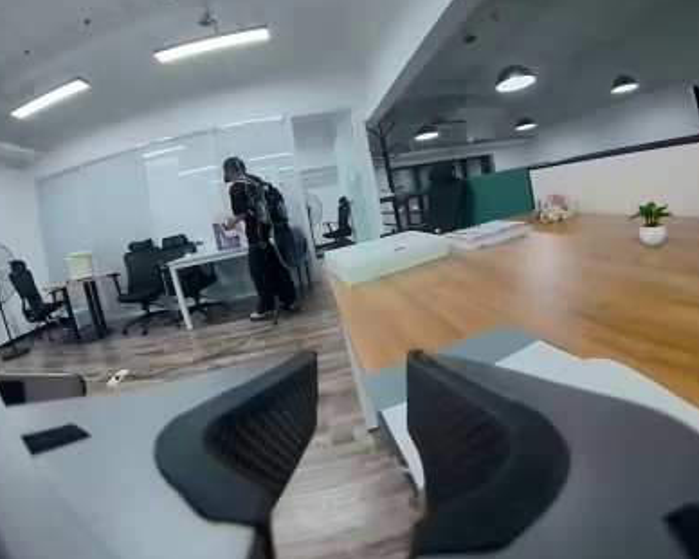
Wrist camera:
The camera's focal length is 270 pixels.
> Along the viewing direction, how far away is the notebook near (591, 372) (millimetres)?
Approximately 215 mm.
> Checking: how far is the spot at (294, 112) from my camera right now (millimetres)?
Its depth is about 3130 mm.
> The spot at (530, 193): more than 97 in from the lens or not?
no
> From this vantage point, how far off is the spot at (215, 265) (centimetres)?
The depth is 327.8 cm.
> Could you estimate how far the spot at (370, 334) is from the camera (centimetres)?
44.0 cm or so.
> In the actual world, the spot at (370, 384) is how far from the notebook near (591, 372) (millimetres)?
It comes to 234 mm.
